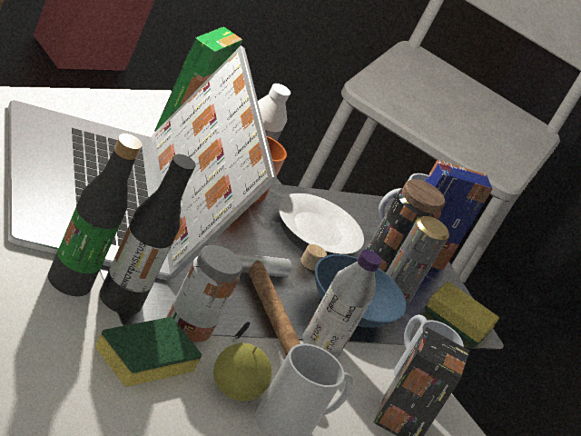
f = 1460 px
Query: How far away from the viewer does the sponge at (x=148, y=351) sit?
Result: About 1.81 metres.
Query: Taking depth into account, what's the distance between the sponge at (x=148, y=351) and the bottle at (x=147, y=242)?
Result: About 0.14 metres.
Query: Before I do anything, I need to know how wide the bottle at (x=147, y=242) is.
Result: About 0.06 metres.
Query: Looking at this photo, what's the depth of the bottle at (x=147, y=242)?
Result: About 1.83 metres.
